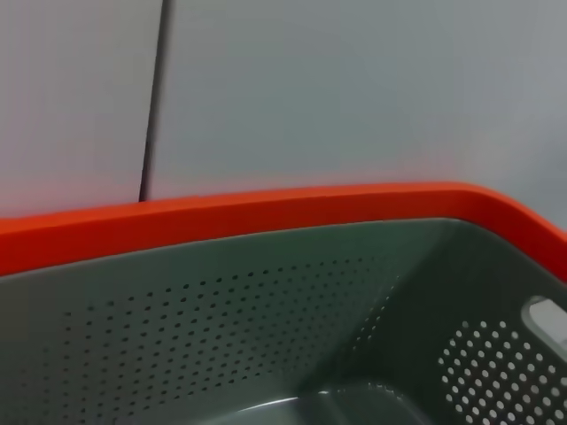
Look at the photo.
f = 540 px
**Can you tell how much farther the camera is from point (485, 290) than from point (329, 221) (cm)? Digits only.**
5

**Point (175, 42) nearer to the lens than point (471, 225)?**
yes

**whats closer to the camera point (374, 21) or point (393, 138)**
point (374, 21)

